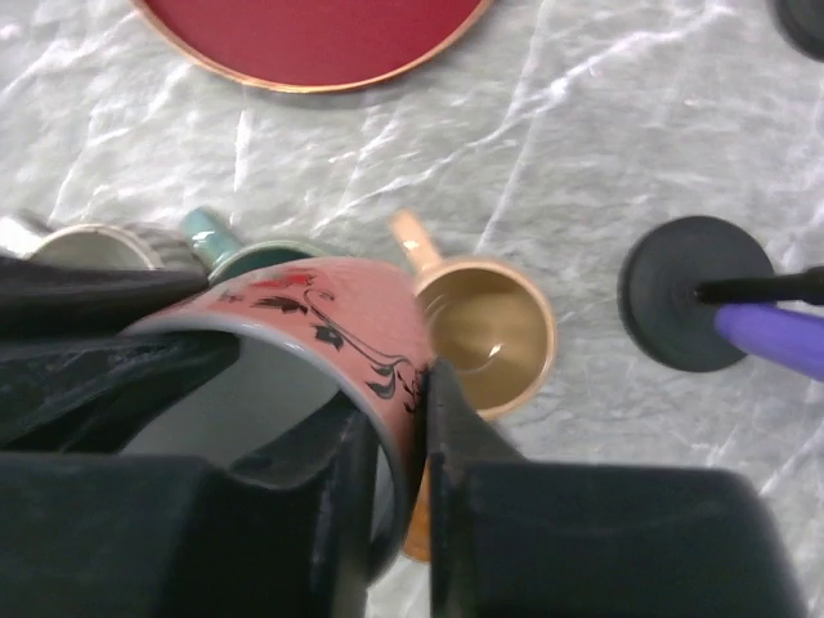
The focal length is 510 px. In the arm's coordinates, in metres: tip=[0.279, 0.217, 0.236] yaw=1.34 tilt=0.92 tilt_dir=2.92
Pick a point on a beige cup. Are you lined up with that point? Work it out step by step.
Beige cup: pixel (491, 322)
Spot straight below the gripper: (403, 369)
Error right in the image ≈ 0.051 m
Error up in the image ≈ 0.016 m
Image right, in the arm's axes = (cos(yaw), sin(yaw)) = (cos(1.34), sin(1.34)) = (0.229, 0.973)
Image up, in the arm's axes = (-sin(yaw), cos(yaw)) = (-0.973, 0.229)
Move = error right * image right + error up * image up = 0.051 * (0.229, 0.973) + 0.016 * (-0.973, 0.229) = (-0.004, 0.053) m
Target = tip + move = (0.279, 0.217) + (-0.004, 0.053) = (0.275, 0.270) m
Length of the move = sqrt((-0.004)^2 + 0.053^2) = 0.053 m
Lined up (within 0.02 m)? 0.053 >= 0.02, so no
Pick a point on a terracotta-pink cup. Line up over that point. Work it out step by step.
Terracotta-pink cup: pixel (325, 325)
Spot straight below the gripper: (403, 369)
Error right in the image ≈ -0.016 m
Error up in the image ≈ 0.013 m
Image right, in the arm's axes = (cos(yaw), sin(yaw)) = (cos(1.34), sin(1.34)) = (0.229, 0.973)
Image up, in the arm's axes = (-sin(yaw), cos(yaw)) = (-0.973, 0.229)
Move = error right * image right + error up * image up = -0.016 * (0.229, 0.973) + 0.013 * (-0.973, 0.229) = (-0.016, -0.013) m
Target = tip + move = (0.279, 0.217) + (-0.016, -0.013) = (0.263, 0.204) m
Length of the move = sqrt((-0.016)^2 + (-0.013)^2) = 0.021 m
Lined up to begin with (within 0.02 m)? 0.021 >= 0.02, so no
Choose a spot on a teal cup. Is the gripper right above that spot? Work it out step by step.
Teal cup: pixel (227, 256)
Spot straight below the gripper: (403, 369)
Error right in the image ≈ -0.109 m
Error up in the image ≈ 0.052 m
Image right, in the arm's axes = (cos(yaw), sin(yaw)) = (cos(1.34), sin(1.34)) = (0.229, 0.973)
Image up, in the arm's axes = (-sin(yaw), cos(yaw)) = (-0.973, 0.229)
Move = error right * image right + error up * image up = -0.109 * (0.229, 0.973) + 0.052 * (-0.973, 0.229) = (-0.076, -0.094) m
Target = tip + move = (0.279, 0.217) + (-0.076, -0.094) = (0.203, 0.123) m
Length of the move = sqrt((-0.076)^2 + (-0.094)^2) = 0.121 m
Lined up (within 0.02 m)? 0.121 >= 0.02, so no
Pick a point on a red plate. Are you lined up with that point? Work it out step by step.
Red plate: pixel (292, 45)
Spot straight below the gripper: (403, 369)
Error right in the image ≈ -0.094 m
Error up in the image ≈ 0.219 m
Image right, in the arm's axes = (cos(yaw), sin(yaw)) = (cos(1.34), sin(1.34)) = (0.229, 0.973)
Image up, in the arm's axes = (-sin(yaw), cos(yaw)) = (-0.973, 0.229)
Move = error right * image right + error up * image up = -0.094 * (0.229, 0.973) + 0.219 * (-0.973, 0.229) = (-0.235, -0.041) m
Target = tip + move = (0.279, 0.217) + (-0.235, -0.041) = (0.044, 0.176) m
Length of the move = sqrt((-0.235)^2 + (-0.041)^2) = 0.239 m
Lined up (within 0.02 m)? 0.239 >= 0.02, so no
